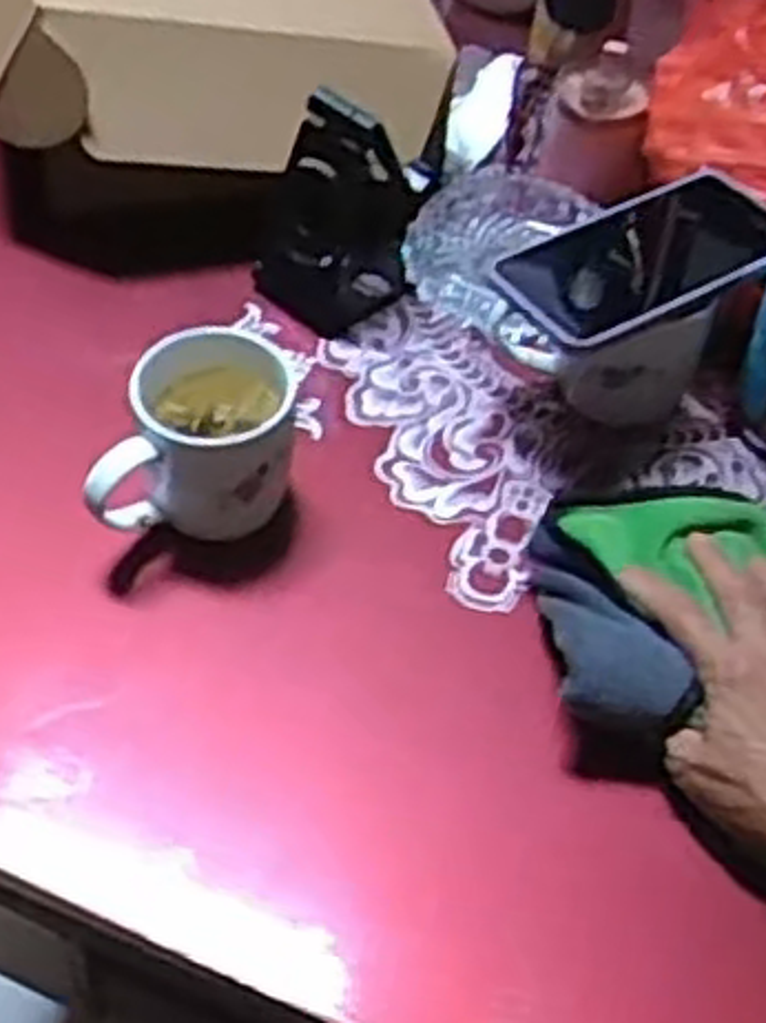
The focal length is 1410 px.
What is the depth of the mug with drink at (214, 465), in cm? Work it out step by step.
Edge pixels: (83, 480), (288, 479)
Actual size ~ 10.2 cm
Size in pixels = sqrt((288 - 83)**2 + (480 - 479)**2) = 205 px
Depth = focal length * actual size / size in pixels = 1410 * 10.2 / 205 = 70.2 cm
